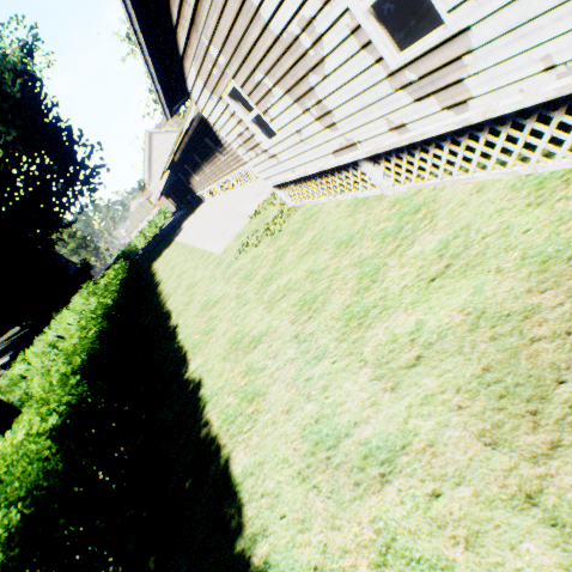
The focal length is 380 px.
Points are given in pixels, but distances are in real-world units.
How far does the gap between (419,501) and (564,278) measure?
93.2 inches

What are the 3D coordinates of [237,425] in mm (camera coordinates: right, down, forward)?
(-751, 2130, 5666)

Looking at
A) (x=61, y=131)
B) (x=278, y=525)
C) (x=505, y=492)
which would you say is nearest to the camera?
(x=505, y=492)

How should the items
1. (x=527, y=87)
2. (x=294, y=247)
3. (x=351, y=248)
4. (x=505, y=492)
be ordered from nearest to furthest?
(x=505, y=492), (x=527, y=87), (x=351, y=248), (x=294, y=247)

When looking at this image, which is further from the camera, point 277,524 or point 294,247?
point 294,247

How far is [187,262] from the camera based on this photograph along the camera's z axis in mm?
19844

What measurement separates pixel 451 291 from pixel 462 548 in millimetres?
2665

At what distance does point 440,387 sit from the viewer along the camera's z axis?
3740 millimetres

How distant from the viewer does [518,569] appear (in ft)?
7.90

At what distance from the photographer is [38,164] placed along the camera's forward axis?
1257 inches

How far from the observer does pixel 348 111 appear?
21.2ft

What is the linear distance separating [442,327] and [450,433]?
1.27 m

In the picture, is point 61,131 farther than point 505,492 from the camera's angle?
Yes

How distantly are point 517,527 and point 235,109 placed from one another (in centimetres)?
927

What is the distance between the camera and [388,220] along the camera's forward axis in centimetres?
694

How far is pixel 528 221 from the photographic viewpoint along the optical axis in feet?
14.9

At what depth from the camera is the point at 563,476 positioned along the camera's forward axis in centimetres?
262

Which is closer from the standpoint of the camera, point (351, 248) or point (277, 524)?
point (277, 524)

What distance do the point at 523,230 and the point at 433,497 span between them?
3.04 m

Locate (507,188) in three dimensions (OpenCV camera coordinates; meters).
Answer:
(2.78, -1.22, 5.23)

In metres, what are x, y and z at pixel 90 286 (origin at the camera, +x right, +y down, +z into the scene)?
(-10.24, 0.06, 19.09)

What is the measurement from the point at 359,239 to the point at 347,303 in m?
1.72

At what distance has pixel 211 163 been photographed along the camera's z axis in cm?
2495
